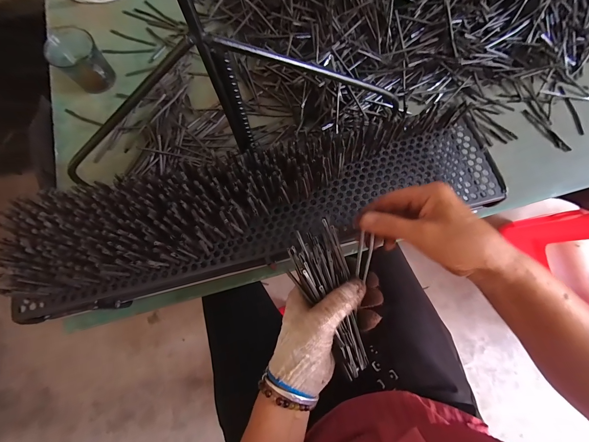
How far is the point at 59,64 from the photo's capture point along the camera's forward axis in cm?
42.9

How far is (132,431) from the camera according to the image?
0.851 meters

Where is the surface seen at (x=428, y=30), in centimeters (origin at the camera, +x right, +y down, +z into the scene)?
(23.4, -33.3, 45.0)

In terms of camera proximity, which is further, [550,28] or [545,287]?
[550,28]

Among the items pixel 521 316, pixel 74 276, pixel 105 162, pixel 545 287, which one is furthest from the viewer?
pixel 105 162

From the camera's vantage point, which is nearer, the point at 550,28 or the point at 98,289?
the point at 98,289

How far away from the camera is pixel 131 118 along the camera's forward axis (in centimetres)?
45.4

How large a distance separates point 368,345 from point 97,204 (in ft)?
1.341

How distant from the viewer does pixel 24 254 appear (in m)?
0.280

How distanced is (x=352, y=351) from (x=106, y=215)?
0.301 metres

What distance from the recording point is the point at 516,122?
44.6 cm

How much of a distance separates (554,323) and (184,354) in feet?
3.394

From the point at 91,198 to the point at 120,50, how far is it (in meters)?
0.377

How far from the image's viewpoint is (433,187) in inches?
9.42

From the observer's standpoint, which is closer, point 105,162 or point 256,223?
point 256,223

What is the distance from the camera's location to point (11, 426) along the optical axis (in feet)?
2.766

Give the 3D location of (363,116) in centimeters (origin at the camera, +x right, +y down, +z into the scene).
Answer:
(11.1, -16.7, 41.3)

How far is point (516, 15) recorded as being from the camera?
445 millimetres

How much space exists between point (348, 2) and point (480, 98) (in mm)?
285

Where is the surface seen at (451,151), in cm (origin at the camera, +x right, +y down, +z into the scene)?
(20.6, -9.1, 33.8)

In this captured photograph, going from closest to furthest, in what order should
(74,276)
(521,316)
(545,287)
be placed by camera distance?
(545,287) < (521,316) < (74,276)

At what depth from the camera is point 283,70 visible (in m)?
0.454

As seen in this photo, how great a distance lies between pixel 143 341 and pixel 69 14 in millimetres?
919
